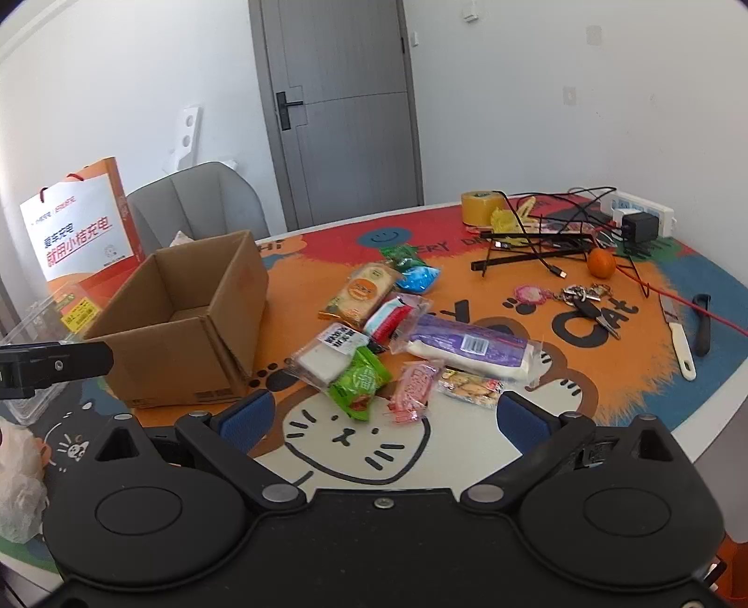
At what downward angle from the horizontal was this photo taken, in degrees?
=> ~33 degrees
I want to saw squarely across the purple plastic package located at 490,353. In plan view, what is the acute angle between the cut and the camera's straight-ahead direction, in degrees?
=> ~20 degrees
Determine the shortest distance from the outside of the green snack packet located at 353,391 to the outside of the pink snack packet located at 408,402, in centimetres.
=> ~1.1 centimetres
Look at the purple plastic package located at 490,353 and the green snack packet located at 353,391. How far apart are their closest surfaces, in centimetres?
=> ~2.2 centimetres
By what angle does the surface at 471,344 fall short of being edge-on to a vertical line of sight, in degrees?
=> ~67 degrees
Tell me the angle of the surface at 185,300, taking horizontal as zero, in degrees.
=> ~87 degrees
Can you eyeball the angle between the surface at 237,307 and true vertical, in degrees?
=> ~5 degrees
